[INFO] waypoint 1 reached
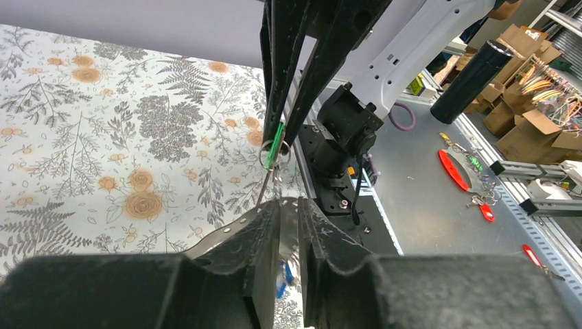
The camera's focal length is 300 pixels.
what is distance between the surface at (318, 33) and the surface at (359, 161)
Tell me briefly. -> 35.1 cm
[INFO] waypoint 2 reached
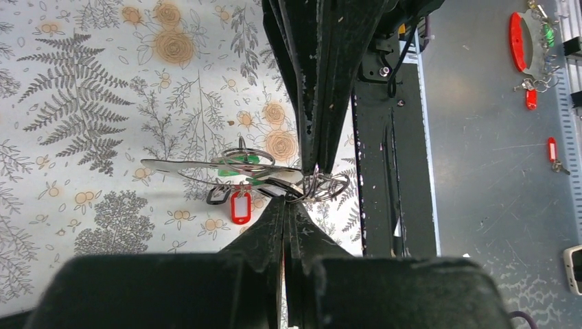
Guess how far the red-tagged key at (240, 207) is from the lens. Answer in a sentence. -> I'd say 34.9 cm.
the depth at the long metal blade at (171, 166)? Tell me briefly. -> Depth: 33.0 cm.
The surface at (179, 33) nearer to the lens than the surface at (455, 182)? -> yes
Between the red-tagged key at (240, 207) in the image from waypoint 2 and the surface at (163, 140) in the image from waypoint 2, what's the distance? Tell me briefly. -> 11.6 cm or so.
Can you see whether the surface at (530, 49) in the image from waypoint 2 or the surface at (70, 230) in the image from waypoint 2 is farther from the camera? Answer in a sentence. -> My answer is the surface at (530, 49) in the image from waypoint 2.
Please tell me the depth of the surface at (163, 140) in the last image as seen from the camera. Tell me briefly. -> Approximately 33.1 cm.
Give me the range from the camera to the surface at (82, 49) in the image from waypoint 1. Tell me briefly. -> Around 52.8 cm.
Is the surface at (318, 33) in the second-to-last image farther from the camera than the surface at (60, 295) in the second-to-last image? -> yes
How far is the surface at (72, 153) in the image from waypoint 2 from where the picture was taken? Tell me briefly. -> Depth: 30.0 cm.
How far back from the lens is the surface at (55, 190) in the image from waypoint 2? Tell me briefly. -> Roughly 29.2 cm.
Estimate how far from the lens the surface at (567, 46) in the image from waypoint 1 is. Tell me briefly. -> Approximately 313.9 cm.
